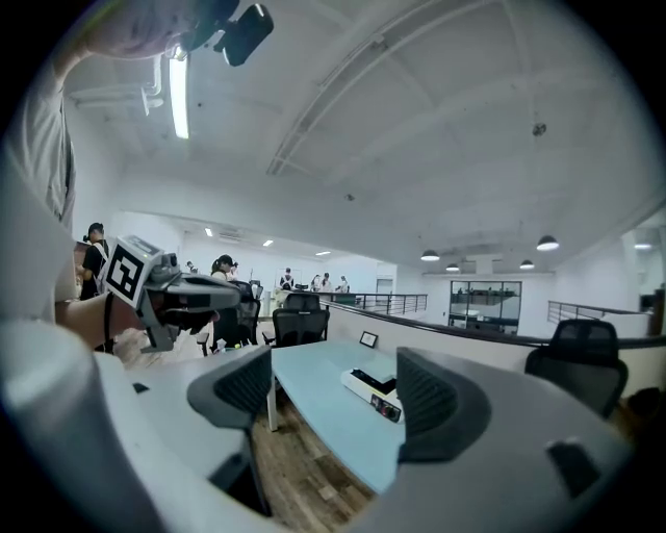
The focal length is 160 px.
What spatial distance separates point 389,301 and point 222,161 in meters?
6.363

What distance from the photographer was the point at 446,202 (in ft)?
11.013

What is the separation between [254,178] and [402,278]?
567.6cm

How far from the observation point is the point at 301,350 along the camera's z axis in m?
1.087

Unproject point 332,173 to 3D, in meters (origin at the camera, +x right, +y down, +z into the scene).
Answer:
(-0.032, -2.058, 3.076)

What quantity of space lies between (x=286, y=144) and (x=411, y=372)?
9.861 feet

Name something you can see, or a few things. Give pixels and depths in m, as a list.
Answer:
- stove [375, 390]: 0.551 m

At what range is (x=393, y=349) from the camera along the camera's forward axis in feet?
3.631

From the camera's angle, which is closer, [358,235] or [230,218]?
[230,218]

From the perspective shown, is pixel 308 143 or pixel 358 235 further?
pixel 358 235

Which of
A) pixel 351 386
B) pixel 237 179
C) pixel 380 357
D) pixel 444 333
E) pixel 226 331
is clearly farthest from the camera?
pixel 237 179

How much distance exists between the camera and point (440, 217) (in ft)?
12.931

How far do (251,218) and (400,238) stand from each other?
4589 millimetres

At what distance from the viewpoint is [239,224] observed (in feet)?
8.899

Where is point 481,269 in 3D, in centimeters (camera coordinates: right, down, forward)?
(538.6, -0.5, 453.0)

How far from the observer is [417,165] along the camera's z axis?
253.7cm

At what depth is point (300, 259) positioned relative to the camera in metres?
6.140

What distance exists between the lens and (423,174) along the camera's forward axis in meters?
2.736
